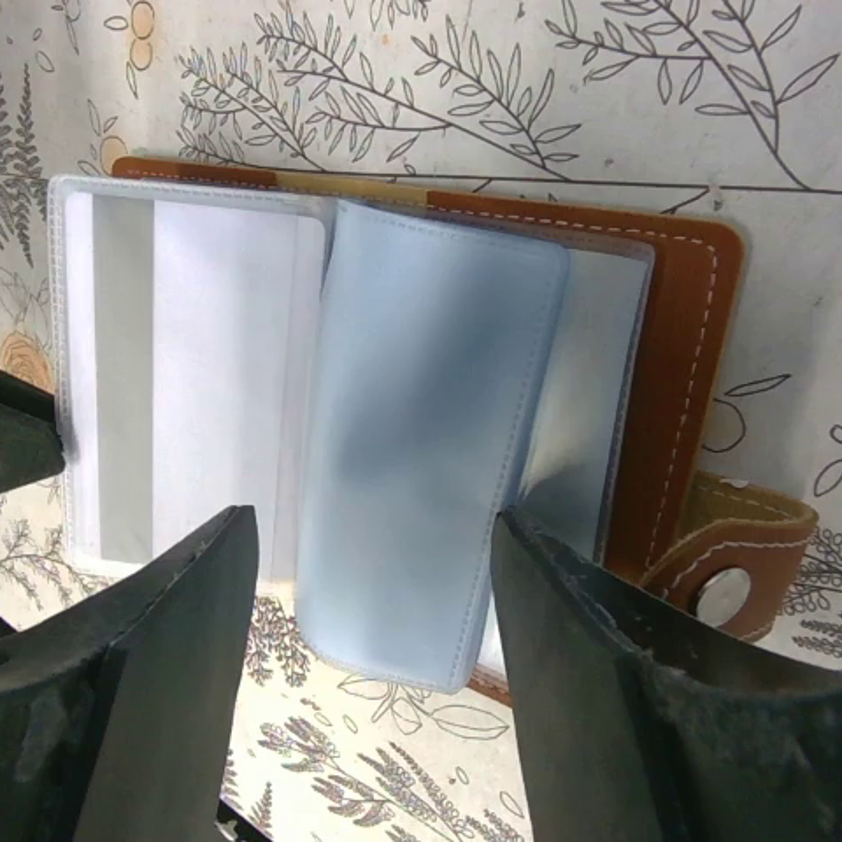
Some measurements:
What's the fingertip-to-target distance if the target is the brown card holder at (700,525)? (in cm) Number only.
6.0
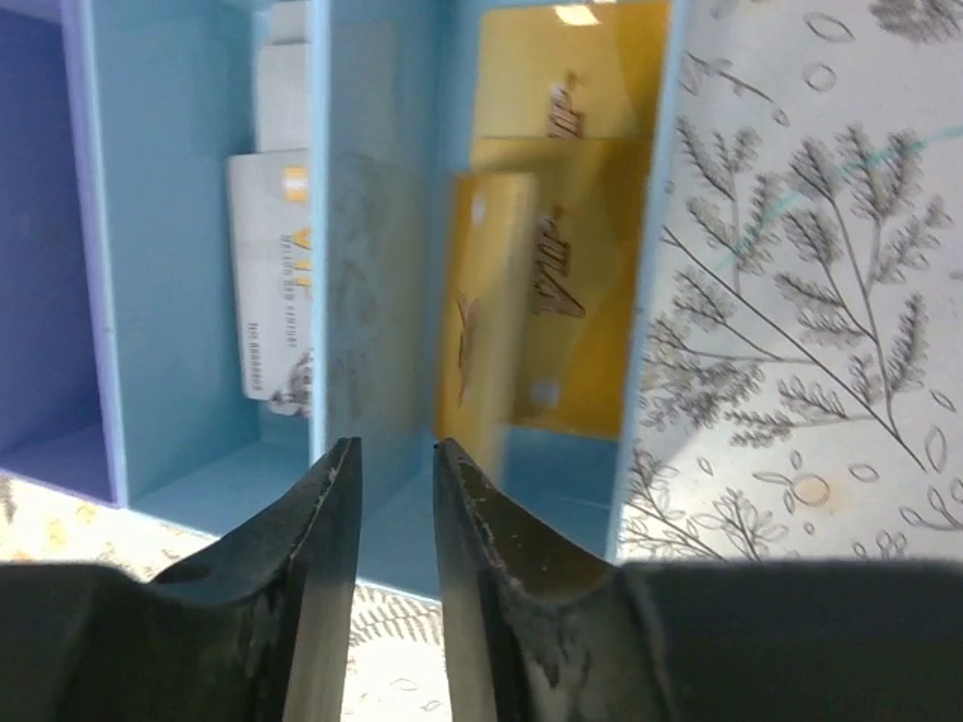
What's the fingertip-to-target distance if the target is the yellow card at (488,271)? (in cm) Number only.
6.7
